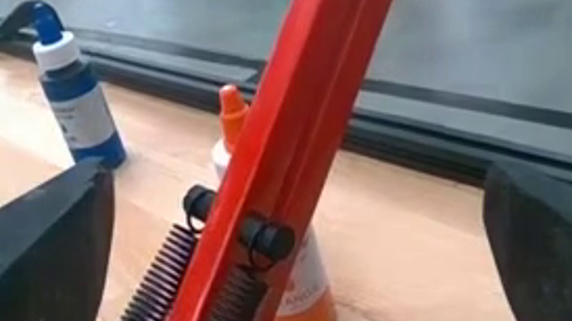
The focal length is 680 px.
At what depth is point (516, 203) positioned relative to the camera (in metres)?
0.099

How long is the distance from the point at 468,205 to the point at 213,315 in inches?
9.89

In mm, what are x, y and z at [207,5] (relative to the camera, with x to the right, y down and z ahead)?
(-365, -721, 3064)

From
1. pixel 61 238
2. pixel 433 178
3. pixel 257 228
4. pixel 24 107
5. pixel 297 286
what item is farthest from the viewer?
pixel 24 107

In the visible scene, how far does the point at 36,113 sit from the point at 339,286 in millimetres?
350

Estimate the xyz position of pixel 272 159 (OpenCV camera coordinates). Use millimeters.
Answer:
(-3, 0, 119)

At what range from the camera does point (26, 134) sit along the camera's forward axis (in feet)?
1.760

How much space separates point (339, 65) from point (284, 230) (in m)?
0.031

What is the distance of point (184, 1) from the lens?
3.188 metres

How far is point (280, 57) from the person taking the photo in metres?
0.119

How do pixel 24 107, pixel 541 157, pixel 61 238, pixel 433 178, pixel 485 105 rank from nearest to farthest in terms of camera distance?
pixel 61 238 → pixel 541 157 → pixel 433 178 → pixel 24 107 → pixel 485 105

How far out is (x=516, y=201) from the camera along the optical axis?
0.099 meters

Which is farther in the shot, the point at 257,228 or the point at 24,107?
the point at 24,107

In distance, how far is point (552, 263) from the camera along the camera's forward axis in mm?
91

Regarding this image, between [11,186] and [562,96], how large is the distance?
5.879 feet

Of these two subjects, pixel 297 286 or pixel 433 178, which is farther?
pixel 433 178

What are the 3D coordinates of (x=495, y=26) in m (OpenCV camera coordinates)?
(0.739, -0.481, 2.410)

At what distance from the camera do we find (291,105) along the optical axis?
0.118 m

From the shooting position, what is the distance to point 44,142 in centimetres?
51.5

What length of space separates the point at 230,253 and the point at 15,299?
51mm

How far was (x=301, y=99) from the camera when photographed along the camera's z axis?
4.69 inches

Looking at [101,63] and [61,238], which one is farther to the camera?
[101,63]
